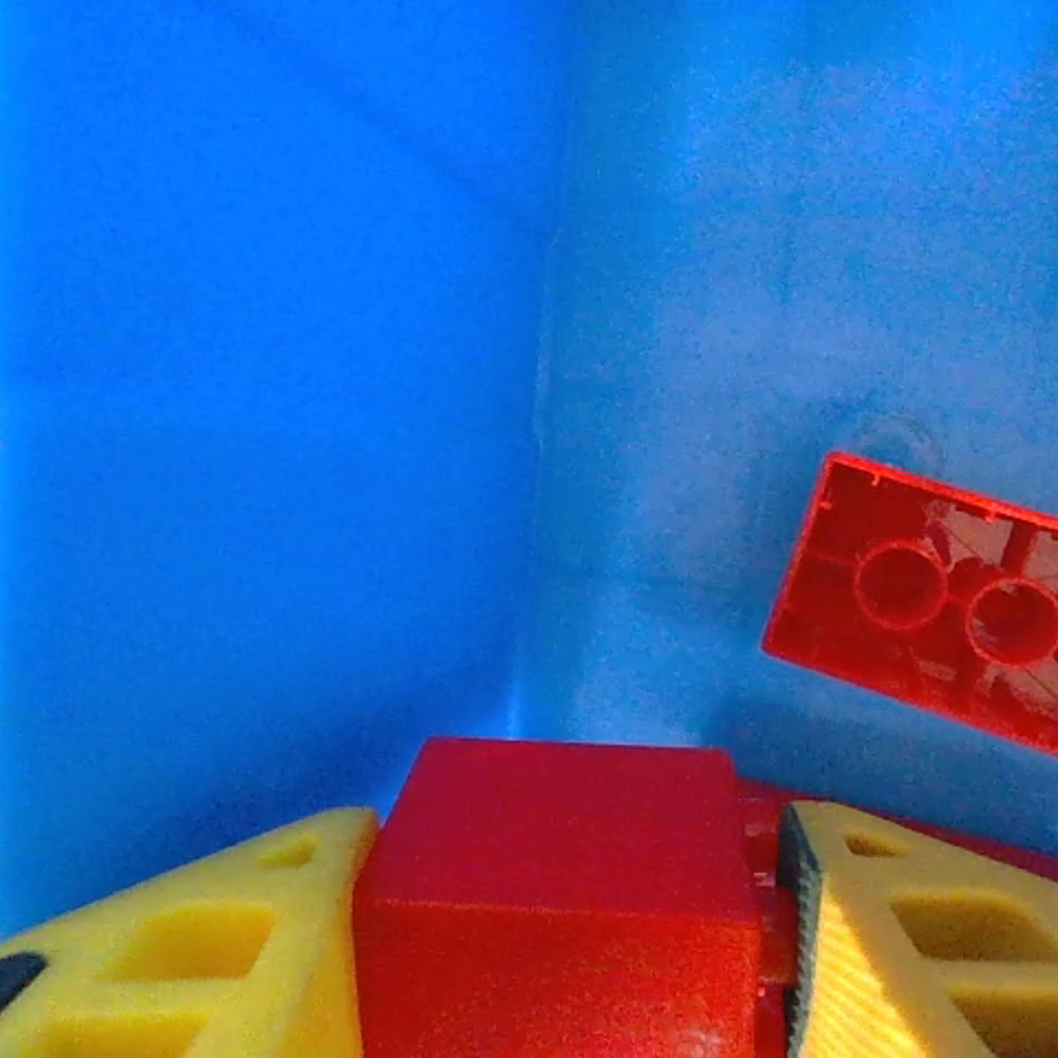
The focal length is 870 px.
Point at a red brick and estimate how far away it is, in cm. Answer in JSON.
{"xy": [552, 882], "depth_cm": 7.5}
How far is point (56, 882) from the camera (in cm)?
6.9
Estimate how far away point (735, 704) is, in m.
0.156
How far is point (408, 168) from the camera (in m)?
0.108
